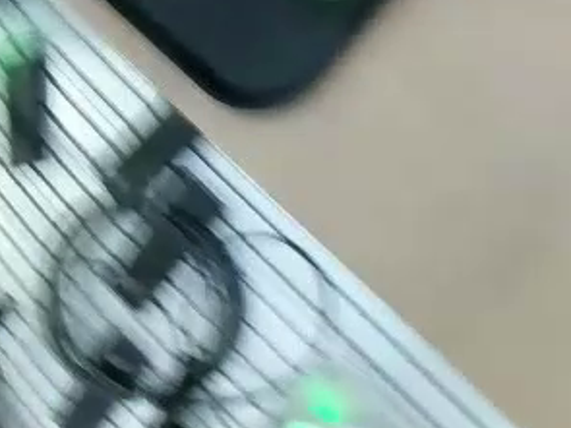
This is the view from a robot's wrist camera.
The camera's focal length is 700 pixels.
> Is the surface at (x=420, y=390) in excess of 30 cm from the lens? Write 1 for yes and 0 for no.
1
> In this picture, how far from the camera is the surface at (x=422, y=264)? Answer in centimetres. Number only.
46.3
> Need the closer of the surface at (x=66, y=366) and the surface at (x=399, y=308) to the camera.
surface at (x=399, y=308)
